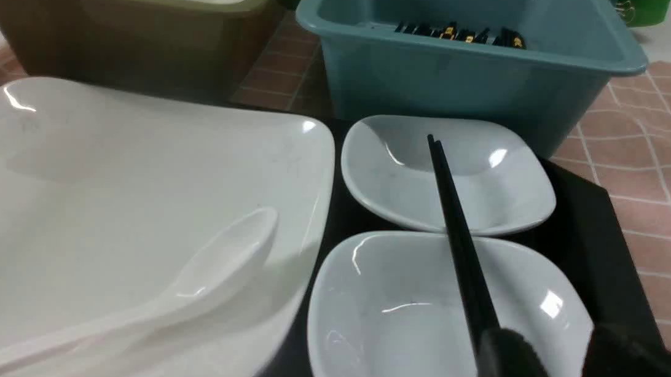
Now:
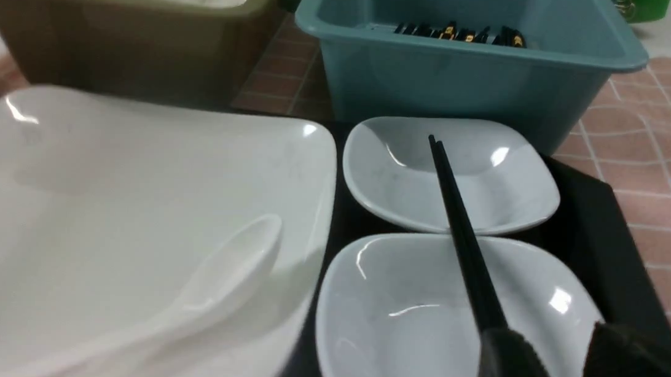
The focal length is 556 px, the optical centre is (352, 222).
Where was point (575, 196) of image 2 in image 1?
[571, 200]
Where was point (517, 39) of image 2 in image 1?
[516, 41]
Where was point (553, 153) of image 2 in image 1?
[551, 156]
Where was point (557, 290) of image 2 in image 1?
[549, 293]
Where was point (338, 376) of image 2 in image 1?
[329, 370]
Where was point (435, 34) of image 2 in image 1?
[436, 34]
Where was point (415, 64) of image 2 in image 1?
[414, 63]
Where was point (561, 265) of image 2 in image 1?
[555, 268]
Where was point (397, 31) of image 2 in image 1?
[398, 30]
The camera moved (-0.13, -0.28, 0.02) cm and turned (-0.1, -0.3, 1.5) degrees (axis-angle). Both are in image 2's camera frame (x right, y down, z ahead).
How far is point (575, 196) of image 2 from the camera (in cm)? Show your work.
Match in image 1: (571, 200)
Lens distortion: small
Without the rotation = (571, 200) rotated by (0.1, 0.3, -1.5) degrees = (574, 193)
Parallax in y = 193 - 196 = -3 px, too small to triangulate
Depth by eye ≈ 34.2 cm
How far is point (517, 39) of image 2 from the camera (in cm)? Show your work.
Match in image 1: (516, 41)
Lens distortion: small
Without the rotation = (516, 41) rotated by (0.1, 0.3, -1.5) degrees = (514, 35)
Parallax in y = 35 - 39 = -4 px, too small to triangulate
Depth by eye ≈ 58.8 cm
